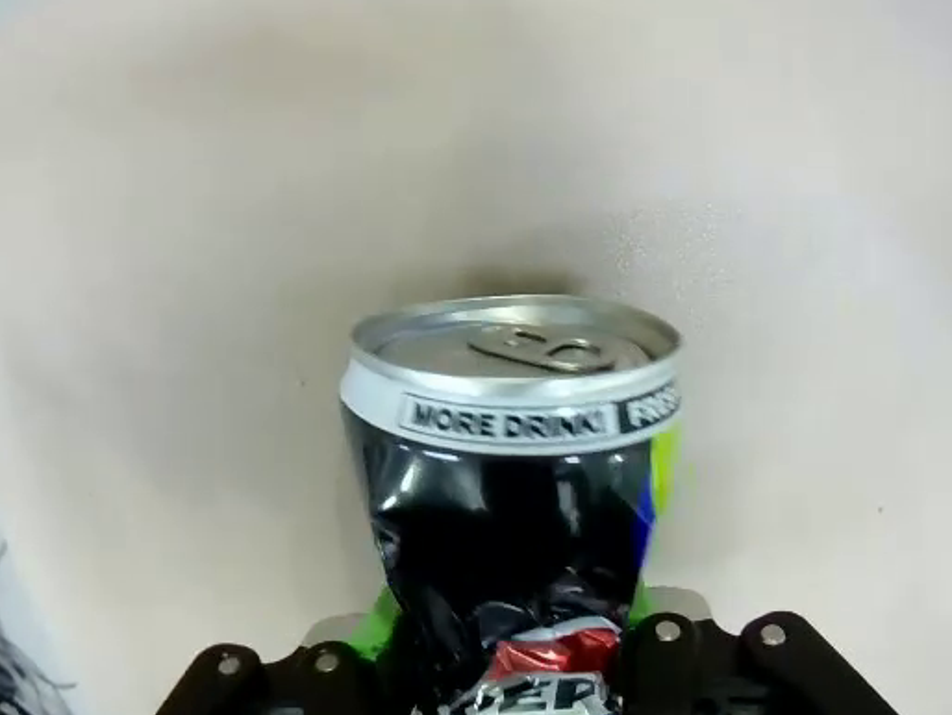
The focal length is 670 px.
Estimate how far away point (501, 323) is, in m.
0.113
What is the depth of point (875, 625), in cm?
15.0
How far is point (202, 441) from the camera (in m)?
0.156
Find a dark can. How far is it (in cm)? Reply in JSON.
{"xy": [513, 419], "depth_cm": 9.4}
